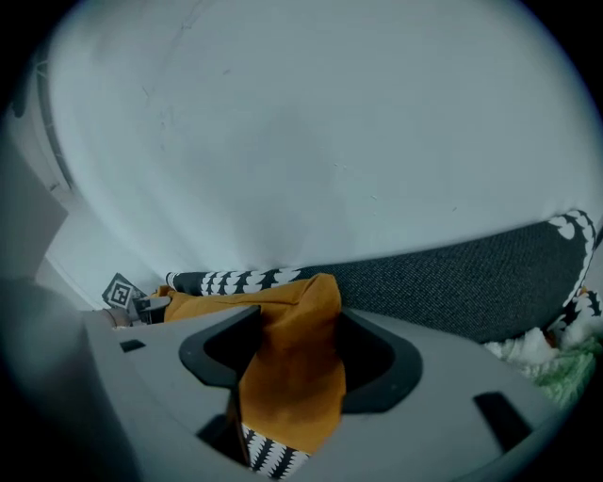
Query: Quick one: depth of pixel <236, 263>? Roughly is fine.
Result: Pixel <236, 263> has a depth from the camera of 26 cm.
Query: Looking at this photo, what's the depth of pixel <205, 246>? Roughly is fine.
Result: The image puts pixel <205, 246> at a depth of 25 cm.
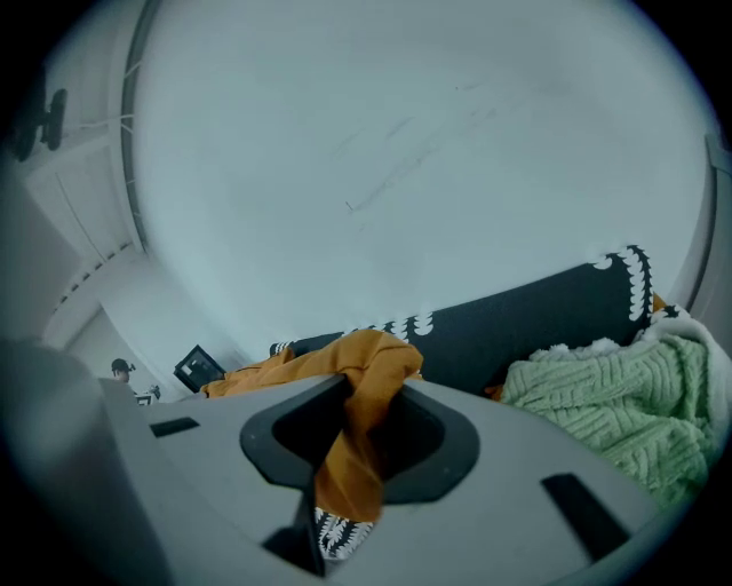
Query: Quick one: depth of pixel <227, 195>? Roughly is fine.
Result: Pixel <227, 195> has a depth from the camera of 41 cm.
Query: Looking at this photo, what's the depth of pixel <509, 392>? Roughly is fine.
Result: The image puts pixel <509, 392> at a depth of 24 cm.
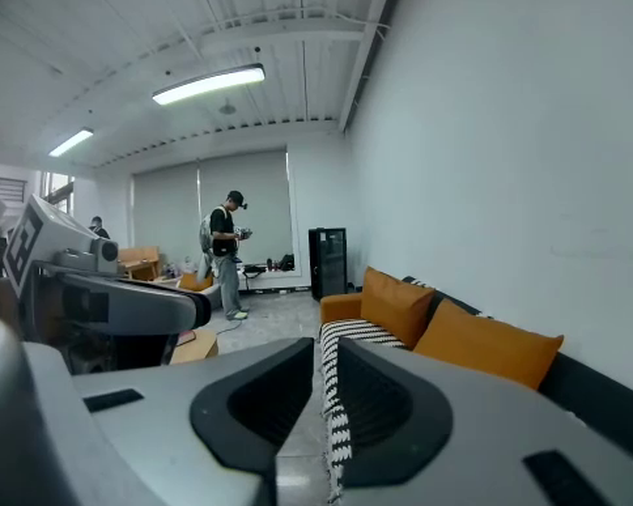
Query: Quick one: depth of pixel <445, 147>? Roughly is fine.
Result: Pixel <445, 147> has a depth from the camera of 79 cm.
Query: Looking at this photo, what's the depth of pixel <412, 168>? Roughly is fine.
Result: The image puts pixel <412, 168> at a depth of 116 cm.
